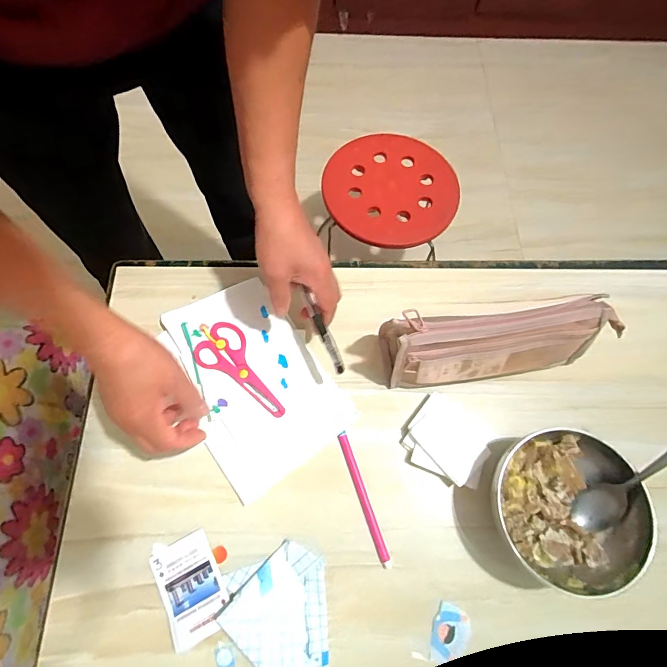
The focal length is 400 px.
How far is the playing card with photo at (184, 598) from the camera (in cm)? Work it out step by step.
Edges: (157, 542), (189, 650)
Actual size ~ 10.5 cm
Size in the image = sqrt((189 - 157)**2 + (650 - 542)**2) = 113 px
Distance from the camera = focal length * actual size / size in the image = 400 * 10.5 / 113 = 37.2 cm
